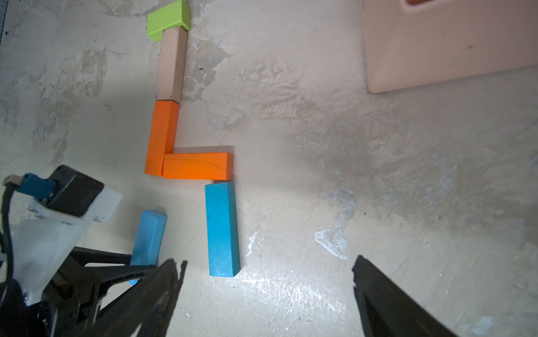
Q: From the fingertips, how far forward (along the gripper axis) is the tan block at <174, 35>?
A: 23 cm
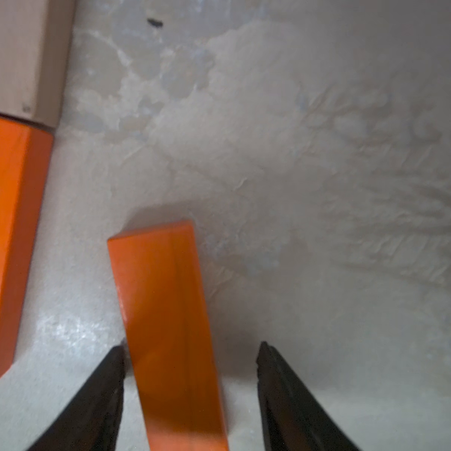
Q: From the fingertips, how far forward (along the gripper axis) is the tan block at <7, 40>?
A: 3 cm
